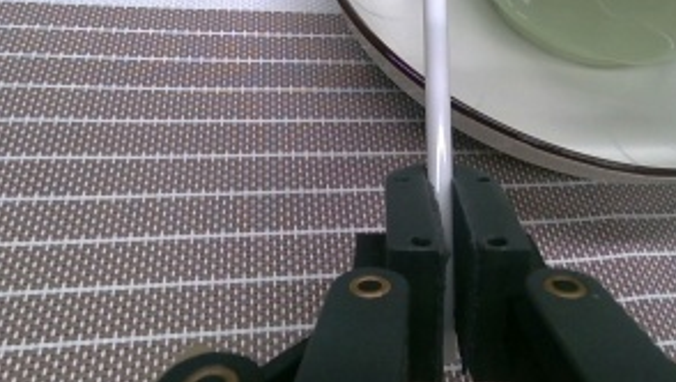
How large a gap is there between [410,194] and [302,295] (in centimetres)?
4.8

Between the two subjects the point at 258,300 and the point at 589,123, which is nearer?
the point at 258,300

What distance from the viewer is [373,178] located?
14.7cm

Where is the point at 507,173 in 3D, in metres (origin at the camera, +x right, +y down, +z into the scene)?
(0.053, -0.005, 0.151)

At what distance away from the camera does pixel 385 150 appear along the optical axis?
152mm

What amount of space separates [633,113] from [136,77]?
16.1 centimetres

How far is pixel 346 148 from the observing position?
0.152 meters

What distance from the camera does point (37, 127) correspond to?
14.9 centimetres

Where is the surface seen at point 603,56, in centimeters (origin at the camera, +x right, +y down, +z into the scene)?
(8.5, -4.3, 15.1)

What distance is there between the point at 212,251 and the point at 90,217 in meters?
0.033

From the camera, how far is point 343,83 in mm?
165

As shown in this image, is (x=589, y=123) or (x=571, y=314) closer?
(x=571, y=314)

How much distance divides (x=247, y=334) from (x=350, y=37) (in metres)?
0.107

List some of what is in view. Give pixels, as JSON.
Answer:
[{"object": "thin white stick", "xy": [433, 42]}]

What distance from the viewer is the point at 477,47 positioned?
0.168 meters

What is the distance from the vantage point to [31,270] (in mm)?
128

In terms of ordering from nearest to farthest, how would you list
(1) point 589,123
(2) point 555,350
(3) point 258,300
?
(2) point 555,350 < (3) point 258,300 < (1) point 589,123

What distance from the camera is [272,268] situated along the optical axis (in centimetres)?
13.1
